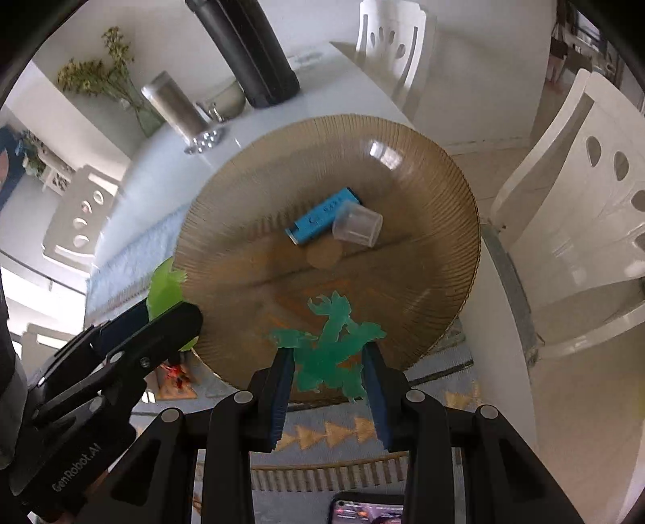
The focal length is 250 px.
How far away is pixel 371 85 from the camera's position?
349 millimetres

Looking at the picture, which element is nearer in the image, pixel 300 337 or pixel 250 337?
pixel 300 337

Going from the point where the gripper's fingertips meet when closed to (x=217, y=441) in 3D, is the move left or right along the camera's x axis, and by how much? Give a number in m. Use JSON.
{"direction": "left", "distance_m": 0.032}

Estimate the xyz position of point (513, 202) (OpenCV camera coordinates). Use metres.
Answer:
(0.409, -0.183, 0.403)

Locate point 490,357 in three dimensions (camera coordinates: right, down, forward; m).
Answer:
(0.142, 0.061, 0.173)

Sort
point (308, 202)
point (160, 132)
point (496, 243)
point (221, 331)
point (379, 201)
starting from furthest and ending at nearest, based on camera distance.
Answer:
point (160, 132) → point (496, 243) → point (308, 202) → point (379, 201) → point (221, 331)

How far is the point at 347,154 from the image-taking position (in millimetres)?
240

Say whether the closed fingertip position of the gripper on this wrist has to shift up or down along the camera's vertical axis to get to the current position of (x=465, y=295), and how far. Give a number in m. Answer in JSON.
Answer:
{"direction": "up", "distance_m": 0.031}

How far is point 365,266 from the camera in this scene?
0.23 m

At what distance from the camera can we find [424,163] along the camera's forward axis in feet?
0.61

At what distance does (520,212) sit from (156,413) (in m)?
0.77

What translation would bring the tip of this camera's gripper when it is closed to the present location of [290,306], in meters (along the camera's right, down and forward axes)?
(-0.035, -0.017, 0.108)

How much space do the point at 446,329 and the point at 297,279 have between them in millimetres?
156

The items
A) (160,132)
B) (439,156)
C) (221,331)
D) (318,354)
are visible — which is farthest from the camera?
(160,132)

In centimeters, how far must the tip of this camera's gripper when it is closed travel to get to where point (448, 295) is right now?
9.1

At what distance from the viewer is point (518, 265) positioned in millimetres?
439

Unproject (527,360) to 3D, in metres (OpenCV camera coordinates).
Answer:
(0.443, 0.162, 0.392)

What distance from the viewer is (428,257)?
210 mm

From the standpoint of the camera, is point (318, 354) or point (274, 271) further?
point (274, 271)

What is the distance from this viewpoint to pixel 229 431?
0.06 metres

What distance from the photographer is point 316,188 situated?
266 millimetres

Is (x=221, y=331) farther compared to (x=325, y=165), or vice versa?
(x=325, y=165)

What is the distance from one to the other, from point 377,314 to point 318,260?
0.08 meters

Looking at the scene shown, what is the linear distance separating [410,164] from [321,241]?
11.8 centimetres

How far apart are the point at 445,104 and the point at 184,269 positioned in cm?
124.6

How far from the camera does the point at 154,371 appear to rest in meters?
0.26

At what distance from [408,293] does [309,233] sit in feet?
0.37
